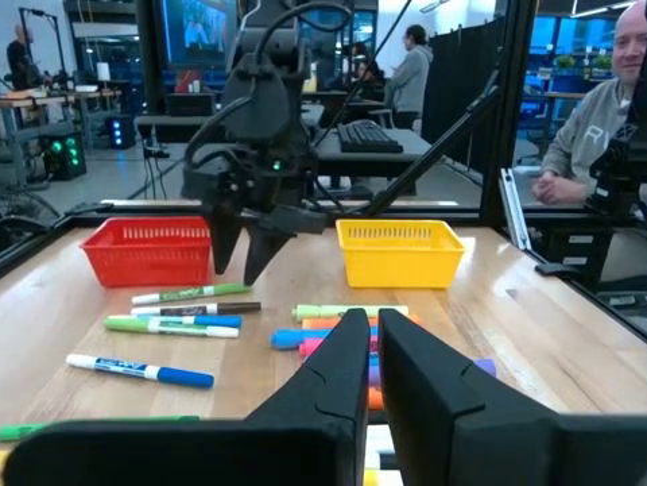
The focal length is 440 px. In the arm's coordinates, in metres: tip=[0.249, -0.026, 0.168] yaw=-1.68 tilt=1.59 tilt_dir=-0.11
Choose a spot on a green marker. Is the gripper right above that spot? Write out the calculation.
Green marker: at (221, 289)
Where the gripper would land: below the picture
Error right in the picture ≈ -0.131 m
Error up in the picture ≈ 0.372 m
Picture right, in the arm's axes = (cos(yaw), sin(yaw)) = (cos(-1.68), sin(-1.68)) = (-0.109, -0.994)
Picture up, in the arm's axes = (-sin(yaw), cos(yaw)) = (0.994, -0.109)
Move = error right × picture right + error up × picture up = -0.131 × (-0.109, -0.994) + 0.372 × (0.994, -0.109) = (0.384, 0.090) m
Target = tip + move = (0.249, -0.026) + (0.384, 0.090) = (0.633, 0.064) m
Length of the move = √(0.384² + 0.090²) = 0.394 m
Lined up (within 0.02 m)? 0.394 ≥ 0.02, so no
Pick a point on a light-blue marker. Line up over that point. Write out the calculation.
Light-blue marker: at (158, 373)
Where the gripper would land: below the picture
Error right in the picture ≈ -0.148 m
Error up in the picture ≈ 0.211 m
Picture right, in the arm's axes = (cos(yaw), sin(yaw)) = (cos(-1.68), sin(-1.68)) = (-0.109, -0.994)
Picture up, in the arm's axes = (-sin(yaw), cos(yaw)) = (0.994, -0.109)
Move = error right × picture right + error up × picture up = -0.148 × (-0.109, -0.994) + 0.211 × (0.994, -0.109) = (0.226, 0.124) m
Target = tip + move = (0.249, -0.026) + (0.226, 0.124) = (0.475, 0.098) m
Length of the move = √(0.226² + 0.124²) = 0.258 m
Lined up to begin with (within 0.02 m)? 0.258 ≥ 0.02, so no
